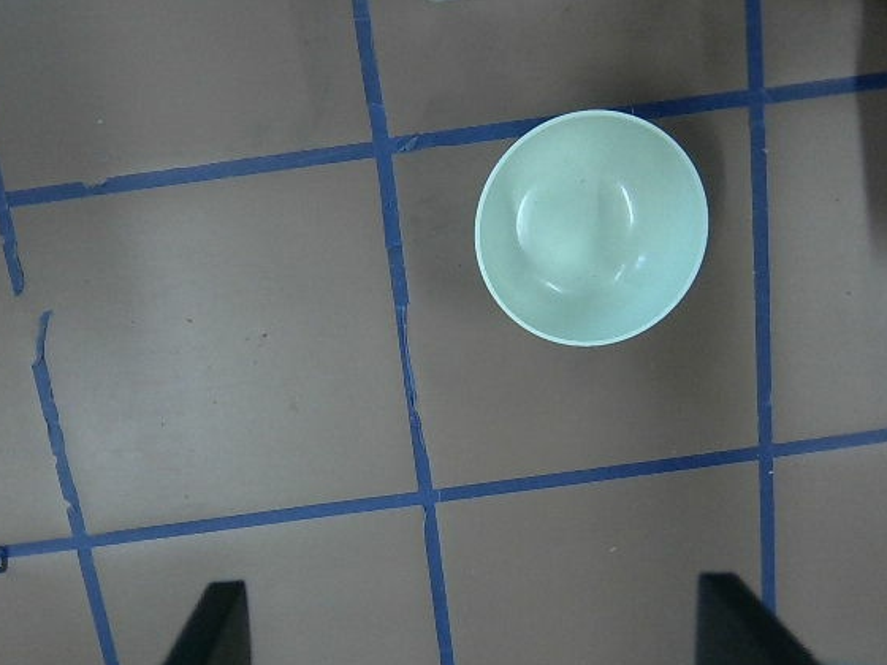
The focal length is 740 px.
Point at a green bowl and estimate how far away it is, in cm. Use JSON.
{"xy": [591, 228], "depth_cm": 47.9}
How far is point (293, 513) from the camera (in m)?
0.523
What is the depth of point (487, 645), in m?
0.547
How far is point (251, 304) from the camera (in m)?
0.489
